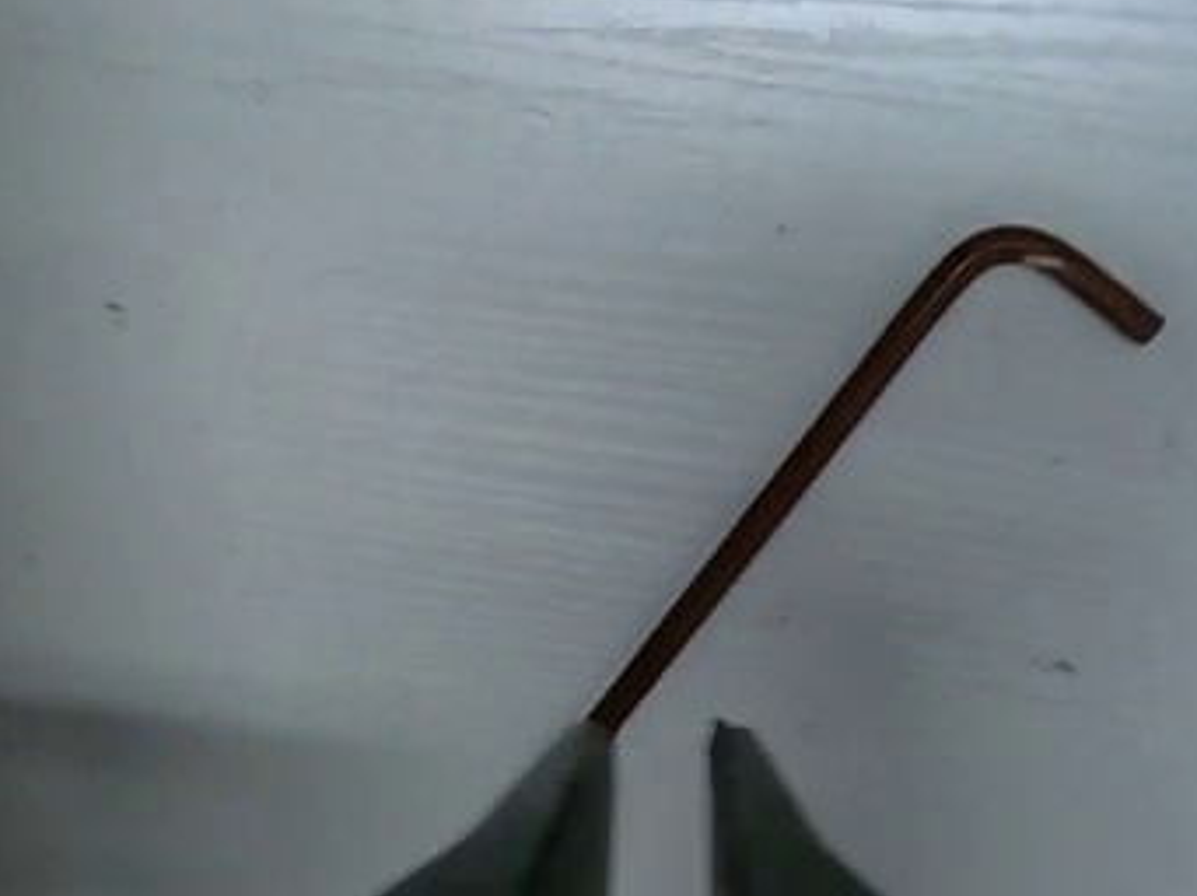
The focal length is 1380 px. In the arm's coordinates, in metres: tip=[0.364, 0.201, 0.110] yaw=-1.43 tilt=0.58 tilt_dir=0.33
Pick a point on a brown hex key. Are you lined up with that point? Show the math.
Brown hex key: at (1002, 246)
Where the gripper would land: (749, 533)
Offset right in the picture ≈ 0.040 m
Offset up in the picture ≈ 0.050 m
Picture right, in the arm's axes = (cos(yaw), sin(yaw)) = (cos(-1.43), sin(-1.43)) = (0.140, -0.990)
Picture up, in the arm's axes = (-sin(yaw), cos(yaw)) = (0.990, 0.140)
Move = offset right · picture right + offset up · picture up = 0.040 · (0.140, -0.990) + 0.050 · (0.990, 0.140) = (0.055, -0.033) m
New position = tip + move = (0.364, 0.201) + (0.055, -0.033) = (0.419, 0.168) m
Distance to move = √(0.055² + (-0.033)²) = 0.064 m
Lined up (within 0.02 m)? 0.064 ≥ 0.02, so no
